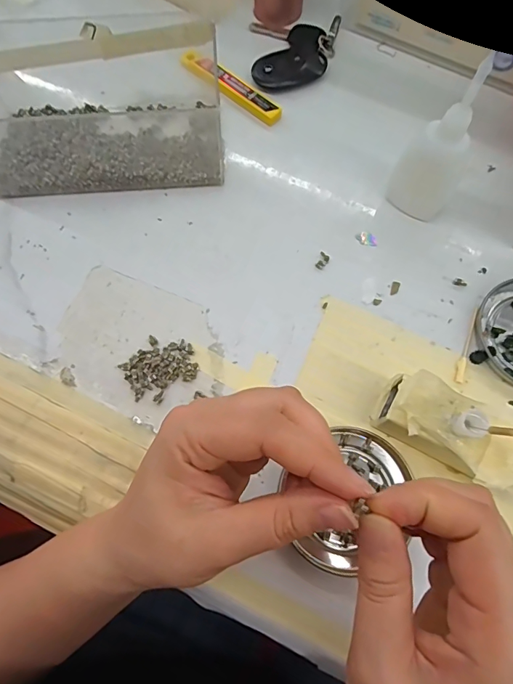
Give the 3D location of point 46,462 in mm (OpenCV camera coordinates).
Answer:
(-126, 73, 259)

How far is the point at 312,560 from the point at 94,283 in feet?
0.748

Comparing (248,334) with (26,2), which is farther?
(26,2)

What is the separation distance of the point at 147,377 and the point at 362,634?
7.18 inches

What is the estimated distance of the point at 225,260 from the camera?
0.315 m

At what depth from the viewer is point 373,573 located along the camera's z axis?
16.1cm

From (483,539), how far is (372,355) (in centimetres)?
15.1

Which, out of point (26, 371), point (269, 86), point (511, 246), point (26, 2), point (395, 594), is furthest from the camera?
point (26, 2)

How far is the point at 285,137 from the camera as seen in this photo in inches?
13.74

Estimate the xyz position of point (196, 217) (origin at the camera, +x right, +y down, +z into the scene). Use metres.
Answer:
(-0.045, -0.094, 0.325)

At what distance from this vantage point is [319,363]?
286mm

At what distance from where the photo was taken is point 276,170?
33.8cm

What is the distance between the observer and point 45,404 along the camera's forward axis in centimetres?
27.3

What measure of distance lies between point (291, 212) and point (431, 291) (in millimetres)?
117

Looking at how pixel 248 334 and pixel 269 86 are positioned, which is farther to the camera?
pixel 269 86

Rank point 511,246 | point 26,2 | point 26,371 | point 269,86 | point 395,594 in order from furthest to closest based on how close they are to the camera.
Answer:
point 26,2 → point 269,86 → point 511,246 → point 26,371 → point 395,594

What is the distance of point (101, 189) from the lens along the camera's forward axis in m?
0.326

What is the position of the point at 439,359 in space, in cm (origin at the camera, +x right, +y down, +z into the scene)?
(12.1, 1.1, 28.7)

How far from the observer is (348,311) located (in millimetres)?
298

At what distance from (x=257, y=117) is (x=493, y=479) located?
0.309 meters

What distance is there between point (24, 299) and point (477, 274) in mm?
320

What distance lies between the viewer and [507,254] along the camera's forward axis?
1.029 feet

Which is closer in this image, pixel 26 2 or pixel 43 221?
pixel 43 221
